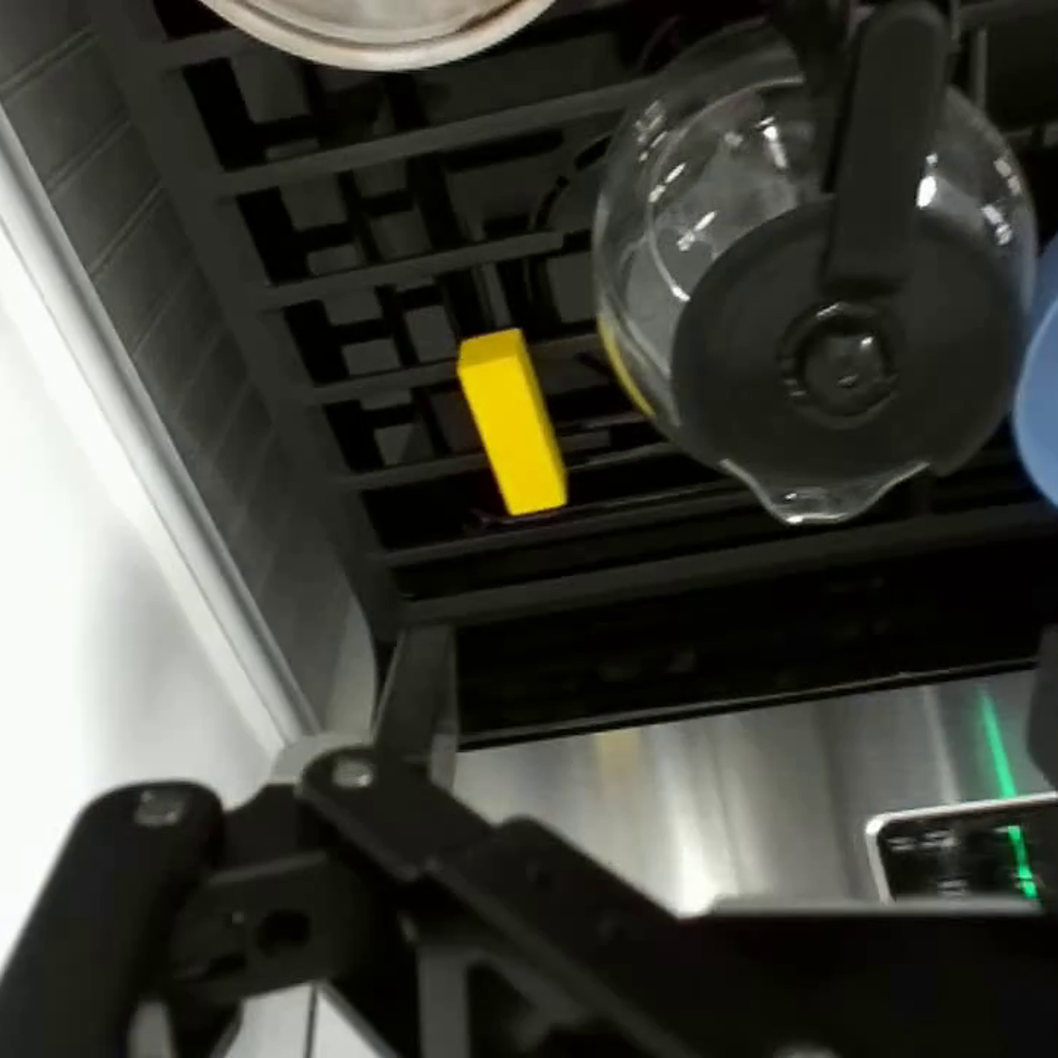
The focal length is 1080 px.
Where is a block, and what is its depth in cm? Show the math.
Location: (512, 422)
Endpoints: (483, 335), (543, 513)
Apparent size = sqrt((543 - 483)^2 + (513 - 335)^2) = 188 px
True size: about 8.6 cm
Distance = focal length * true size / apparent size = 1080 * 8.6 / 188 = 49.4 cm
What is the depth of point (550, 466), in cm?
48.2
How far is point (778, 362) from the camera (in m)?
0.325
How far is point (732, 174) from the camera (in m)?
0.314
